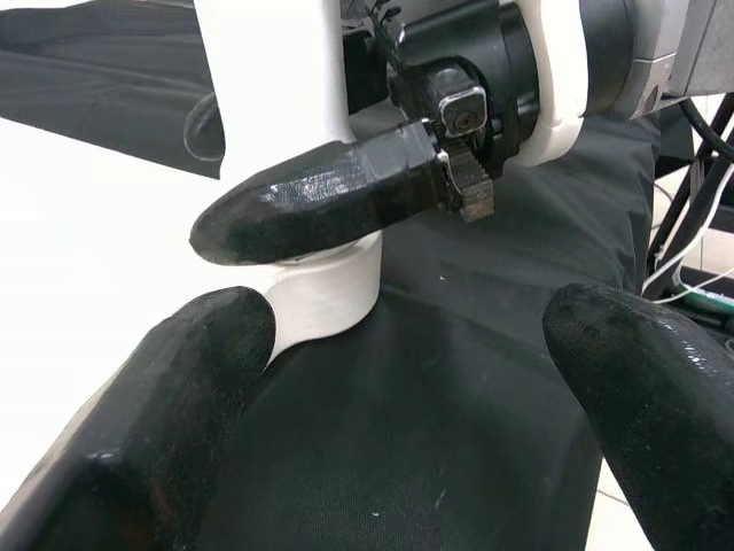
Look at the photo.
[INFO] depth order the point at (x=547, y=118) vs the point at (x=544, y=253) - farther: the point at (x=544, y=253)
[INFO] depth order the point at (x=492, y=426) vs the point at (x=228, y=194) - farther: the point at (x=492, y=426)
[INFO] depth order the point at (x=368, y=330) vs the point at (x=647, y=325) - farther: the point at (x=368, y=330)
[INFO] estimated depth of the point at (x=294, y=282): 5.7 inches
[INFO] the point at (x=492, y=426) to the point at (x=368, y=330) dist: 2.3 inches
